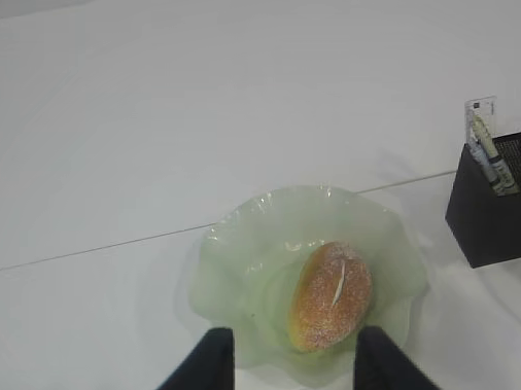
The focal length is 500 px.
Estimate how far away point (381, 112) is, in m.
0.69
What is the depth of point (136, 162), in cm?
67.0
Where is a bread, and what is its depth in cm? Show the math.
Location: (335, 287)
Opposite edges: (314, 350), (349, 246)
Span in the image = √((349 − 314)² + (350 − 246)²) = 110 px
Physical span ≈ 10.2 cm
Depth = focal length × physical span ÷ span in the image = 500 × 10.2 ÷ 110 = 46.4 cm
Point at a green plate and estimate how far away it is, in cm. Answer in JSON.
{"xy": [254, 252], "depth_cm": 53.3}
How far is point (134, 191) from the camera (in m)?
0.64
